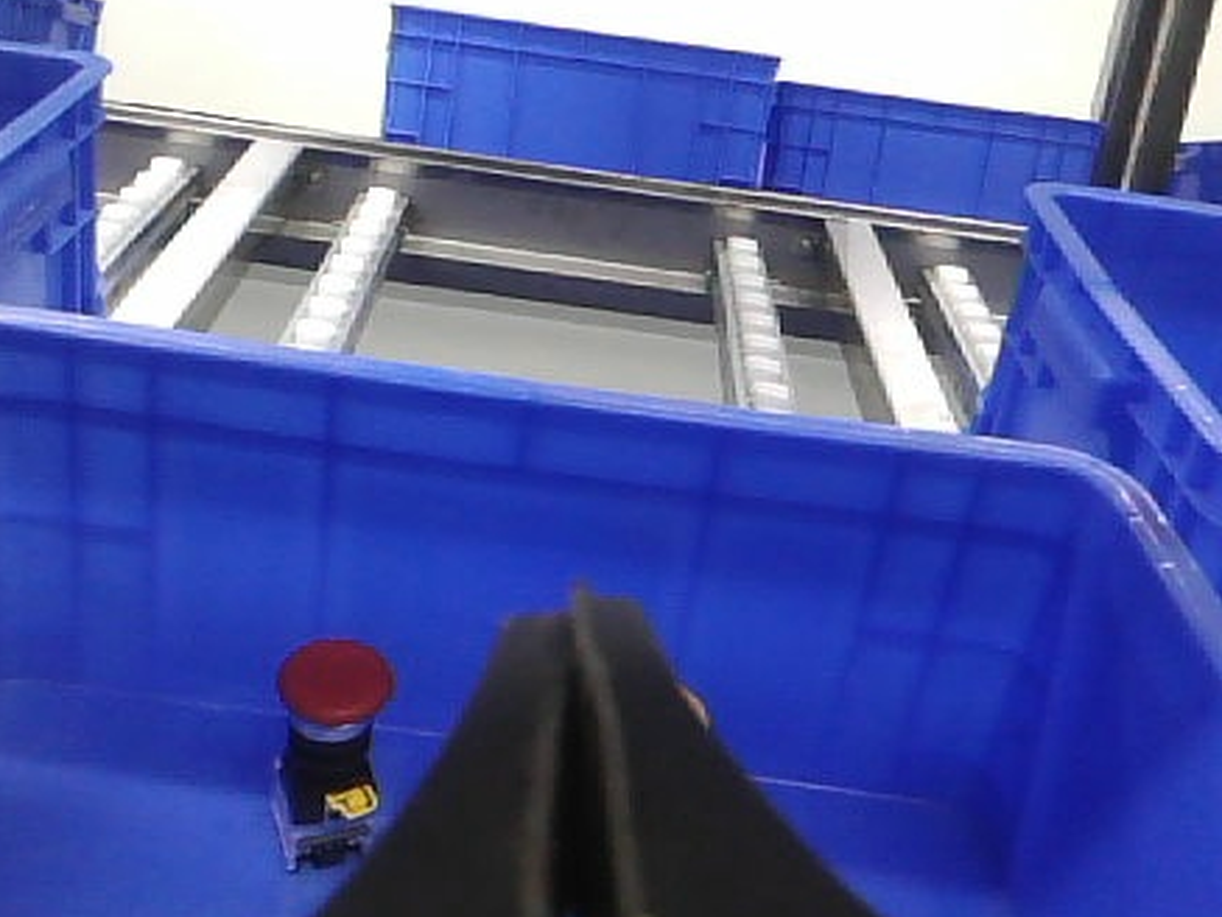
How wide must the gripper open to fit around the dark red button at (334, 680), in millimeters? 38 millimeters
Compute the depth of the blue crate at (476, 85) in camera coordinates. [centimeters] 150 centimeters
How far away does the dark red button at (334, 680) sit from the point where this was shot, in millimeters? 465 millimeters
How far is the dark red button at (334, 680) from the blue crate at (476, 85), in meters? 1.11 meters
